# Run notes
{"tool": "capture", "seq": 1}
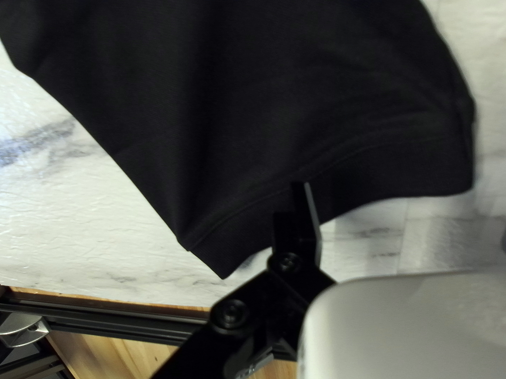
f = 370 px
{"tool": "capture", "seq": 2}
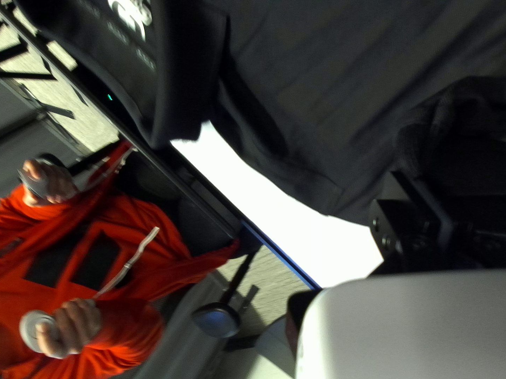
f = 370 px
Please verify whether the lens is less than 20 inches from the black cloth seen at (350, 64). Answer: Yes
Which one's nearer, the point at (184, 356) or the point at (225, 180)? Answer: The point at (225, 180)
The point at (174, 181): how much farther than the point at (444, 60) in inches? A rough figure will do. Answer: 8 inches
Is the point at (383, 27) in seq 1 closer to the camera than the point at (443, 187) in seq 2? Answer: Yes
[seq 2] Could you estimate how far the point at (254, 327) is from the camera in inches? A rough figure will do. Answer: 103 inches
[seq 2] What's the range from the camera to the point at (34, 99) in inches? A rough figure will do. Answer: 84 inches
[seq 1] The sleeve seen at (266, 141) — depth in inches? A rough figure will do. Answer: 7 inches
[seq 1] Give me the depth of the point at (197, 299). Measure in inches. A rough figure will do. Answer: 10 inches
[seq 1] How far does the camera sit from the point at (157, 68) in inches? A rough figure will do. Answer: 7 inches
